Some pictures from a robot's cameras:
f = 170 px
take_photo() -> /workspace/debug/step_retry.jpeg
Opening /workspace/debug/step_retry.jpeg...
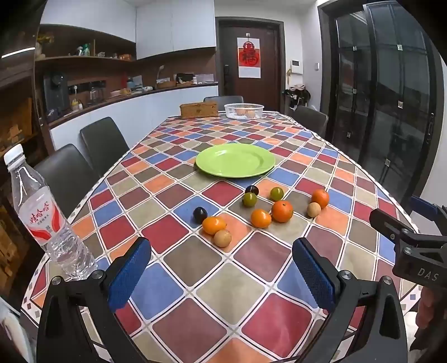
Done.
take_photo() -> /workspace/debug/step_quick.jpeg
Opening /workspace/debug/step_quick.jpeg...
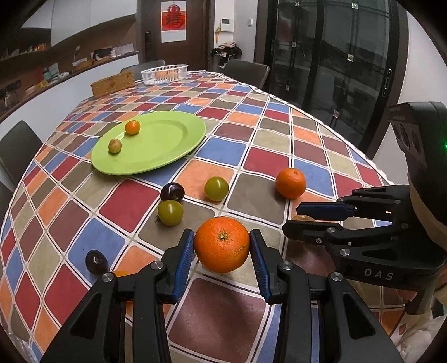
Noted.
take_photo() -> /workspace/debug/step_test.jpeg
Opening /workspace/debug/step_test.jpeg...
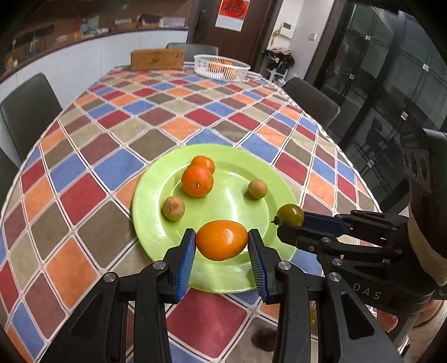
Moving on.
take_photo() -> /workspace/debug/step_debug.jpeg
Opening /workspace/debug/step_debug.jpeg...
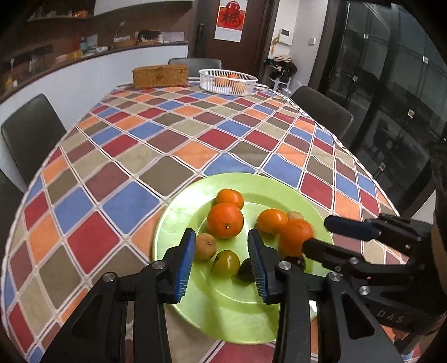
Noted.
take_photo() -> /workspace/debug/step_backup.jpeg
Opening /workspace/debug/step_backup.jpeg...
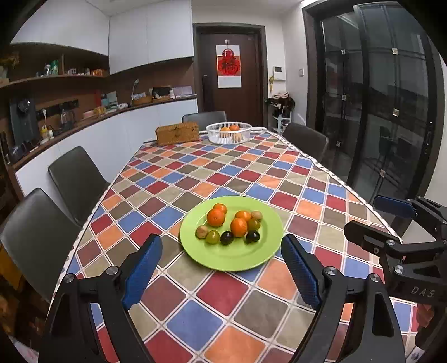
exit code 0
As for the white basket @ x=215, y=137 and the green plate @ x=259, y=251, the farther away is the white basket.
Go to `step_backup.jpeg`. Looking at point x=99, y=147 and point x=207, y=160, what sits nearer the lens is point x=207, y=160.
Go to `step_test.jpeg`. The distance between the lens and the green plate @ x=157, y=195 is 0.203 m.
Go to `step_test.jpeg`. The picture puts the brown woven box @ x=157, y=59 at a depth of 0.569 m.
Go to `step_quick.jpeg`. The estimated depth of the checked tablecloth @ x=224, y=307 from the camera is 0.124 m.
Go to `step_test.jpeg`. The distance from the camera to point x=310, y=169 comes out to 0.339 m.
